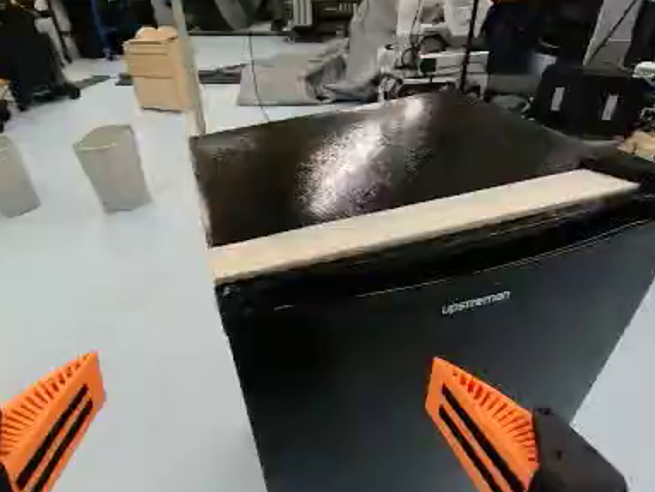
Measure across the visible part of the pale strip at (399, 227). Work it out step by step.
Physical size ≈ 42.4 cm
Endpoints: (211, 267), (622, 180)
Size in pixels = sqrt((622 - 211)^2 + (267 - 180)^2) = 420 px
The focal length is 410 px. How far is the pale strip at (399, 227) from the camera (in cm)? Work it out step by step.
Distance = focal length * physical size / size in pixels = 410 * 42.4 / 420 = 41.4 cm
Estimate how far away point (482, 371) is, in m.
0.466
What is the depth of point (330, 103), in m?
3.266
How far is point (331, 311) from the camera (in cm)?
35.8
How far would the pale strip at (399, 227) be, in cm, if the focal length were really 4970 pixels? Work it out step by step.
Distance = focal length * physical size / size in pixels = 4970 * 42.4 / 420 = 501.7 cm
